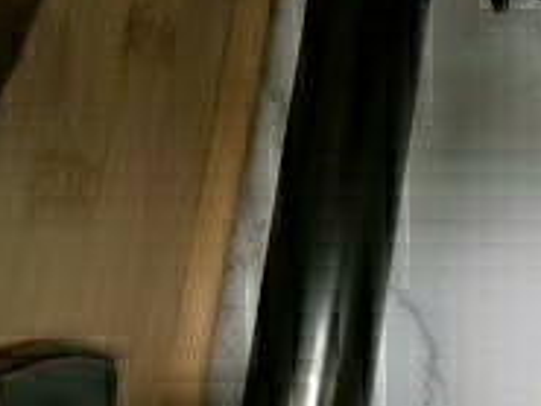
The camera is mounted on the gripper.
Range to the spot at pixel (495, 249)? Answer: around 20.5 centimetres
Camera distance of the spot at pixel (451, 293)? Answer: around 20.7 centimetres
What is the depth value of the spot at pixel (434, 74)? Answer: around 21.4 centimetres
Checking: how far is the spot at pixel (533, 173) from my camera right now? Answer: around 20.5 centimetres
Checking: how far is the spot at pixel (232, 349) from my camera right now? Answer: around 21.0 centimetres
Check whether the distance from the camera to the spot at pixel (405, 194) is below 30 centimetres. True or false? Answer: true
